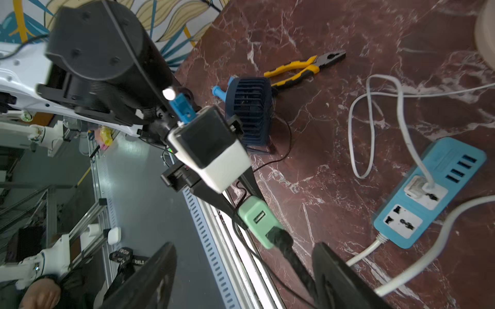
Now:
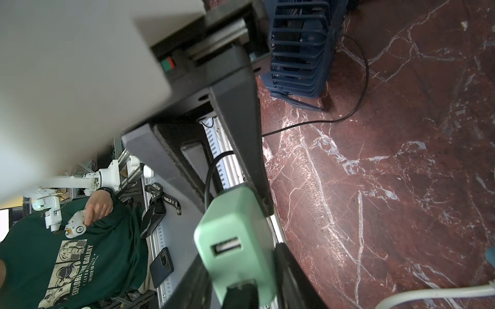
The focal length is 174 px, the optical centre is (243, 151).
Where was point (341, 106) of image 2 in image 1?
[281, 150]
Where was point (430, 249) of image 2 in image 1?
[348, 229]
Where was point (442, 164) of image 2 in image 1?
[339, 175]
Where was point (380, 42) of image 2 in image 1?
[294, 112]
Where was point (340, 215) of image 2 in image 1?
[295, 224]
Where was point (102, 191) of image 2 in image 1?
[44, 279]
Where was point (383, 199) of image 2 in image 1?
[317, 204]
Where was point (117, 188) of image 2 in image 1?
[65, 270]
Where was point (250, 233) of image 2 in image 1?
moved
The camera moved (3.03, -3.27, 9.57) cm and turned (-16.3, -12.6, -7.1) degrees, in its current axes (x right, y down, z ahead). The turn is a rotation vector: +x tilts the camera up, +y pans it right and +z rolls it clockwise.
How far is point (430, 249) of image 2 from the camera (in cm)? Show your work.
Same point in image 1: (348, 229)
Lens distortion: small, but non-square pixels can throw off triangulation
Estimated depth ~ 19.6 cm
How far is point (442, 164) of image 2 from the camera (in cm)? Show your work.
Same point in image 1: (339, 175)
Lens distortion: small
Corrected for the turn = (339, 175) rotated by (16.3, 12.6, 7.1) degrees = (394, 141)
Disparity in x = 394 - 442 = -48 px
Pixels from centre = 394 - 243 = 151 px
Depth = (focal length * move right - pixels from centre * move ahead) / disparity = (174 * 3.03 - 151 * 9.57) / (-48) = (527.22 - 1445.07) / (-48) = -917.85 / (-48) = 19.1 cm
